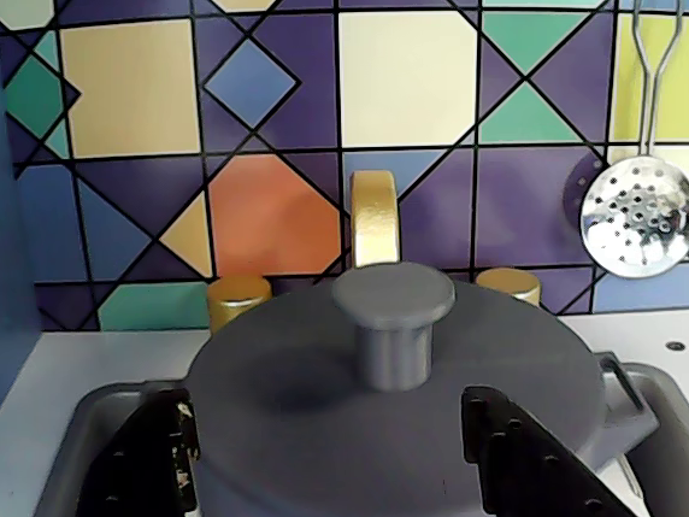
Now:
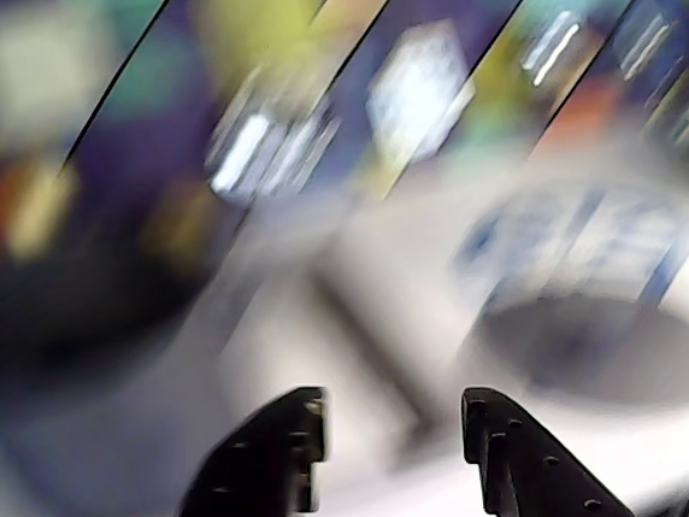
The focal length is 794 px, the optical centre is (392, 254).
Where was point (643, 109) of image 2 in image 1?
out of view
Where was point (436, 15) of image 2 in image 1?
out of view
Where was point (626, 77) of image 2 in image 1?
out of view
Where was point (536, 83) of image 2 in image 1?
out of view
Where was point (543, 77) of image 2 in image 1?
out of view
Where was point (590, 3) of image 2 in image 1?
out of view
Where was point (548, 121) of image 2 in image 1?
out of view
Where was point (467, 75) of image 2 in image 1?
out of view
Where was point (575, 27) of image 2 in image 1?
out of view
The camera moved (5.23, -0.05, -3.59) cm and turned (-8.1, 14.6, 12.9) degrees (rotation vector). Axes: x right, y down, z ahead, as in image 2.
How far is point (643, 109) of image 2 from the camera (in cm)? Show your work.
Same point in image 1: out of view, so can't triangulate
Depth ≈ 45.3 cm
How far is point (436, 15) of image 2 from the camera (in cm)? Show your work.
Same point in image 1: out of view, so can't triangulate
Depth ≈ 39.0 cm
